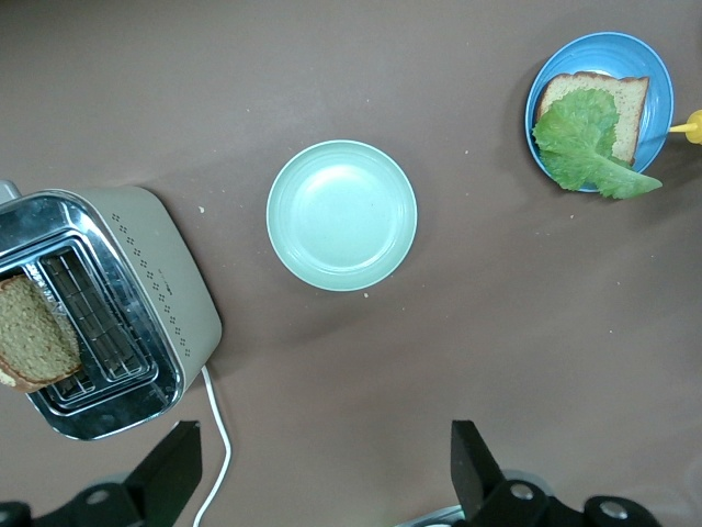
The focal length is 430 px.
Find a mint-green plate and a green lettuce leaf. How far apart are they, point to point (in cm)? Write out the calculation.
Mint-green plate: pixel (342, 203), depth ≈ 57.4 cm
Green lettuce leaf: pixel (574, 134), depth ≈ 53.2 cm
Difference across the image ≈ 30.4 cm
Depth difference = 57.4 − 53.2 = 4.2 cm
Total distance = √(difference across the image² + depth difference²) = √(30.4² + 4.2²) = 30.7 cm
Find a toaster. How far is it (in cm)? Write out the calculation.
Position in the image: (103, 251)
Edge pixels: (85, 190), (139, 423)
Size in pixels = √((139 − 85)² + (423 − 190)²) = 239 px
Actual size ≈ 24.1 cm
Distance from the camera = focal length × actual size ÷ size in pixels = 430 × 24.1 ÷ 239 = 43.4 cm
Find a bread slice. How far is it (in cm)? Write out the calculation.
Position in the image: (40, 356)
Edge pixels: (40, 290), (40, 388)
Size in pixels = 388 − 290 = 98 px
Actual size ≈ 9.3 cm
Distance from the camera = focal length × actual size ÷ size in pixels = 430 × 9.3 ÷ 98 = 40.8 cm
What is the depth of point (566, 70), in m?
0.553
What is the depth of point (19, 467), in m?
0.636
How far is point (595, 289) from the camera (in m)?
0.626
